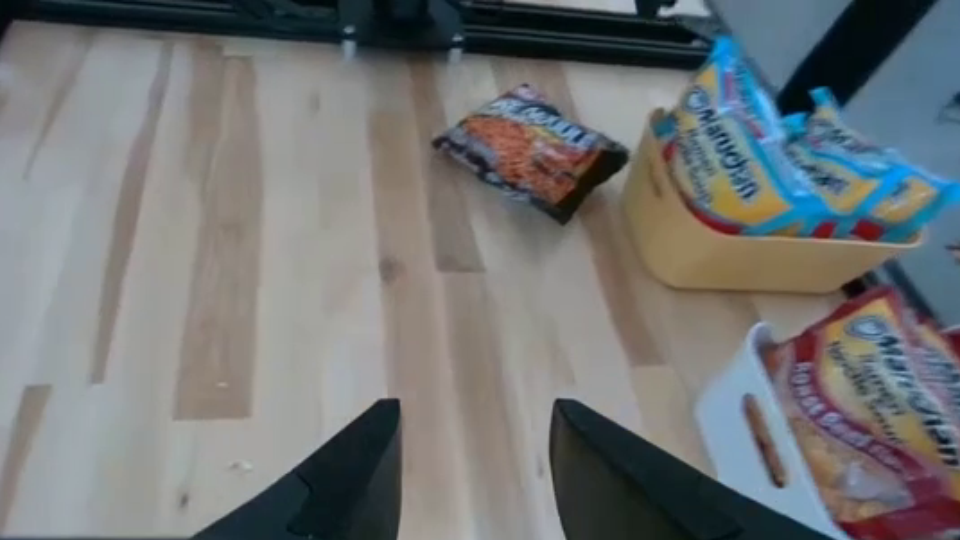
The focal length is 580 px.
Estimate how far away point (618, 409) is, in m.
0.408
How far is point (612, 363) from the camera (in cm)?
43.0
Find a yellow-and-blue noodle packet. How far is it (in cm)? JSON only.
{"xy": [749, 194], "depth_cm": 38.4}
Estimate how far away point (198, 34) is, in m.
0.564
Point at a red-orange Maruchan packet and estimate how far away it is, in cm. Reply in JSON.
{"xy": [530, 151], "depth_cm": 47.2}
